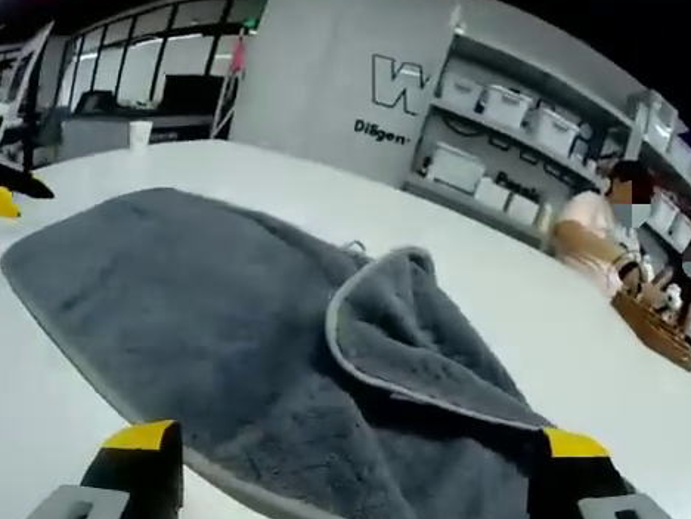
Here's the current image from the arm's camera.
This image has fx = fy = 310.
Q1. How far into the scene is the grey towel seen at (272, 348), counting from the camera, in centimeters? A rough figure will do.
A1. 22 cm

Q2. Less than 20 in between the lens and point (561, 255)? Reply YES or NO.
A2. NO

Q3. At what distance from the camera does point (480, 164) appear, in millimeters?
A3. 2079 mm

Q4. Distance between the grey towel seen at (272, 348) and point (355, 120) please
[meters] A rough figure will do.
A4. 2.66 m

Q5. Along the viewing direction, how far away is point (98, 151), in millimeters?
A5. 1730 mm

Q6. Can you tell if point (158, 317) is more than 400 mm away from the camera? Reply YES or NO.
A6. NO

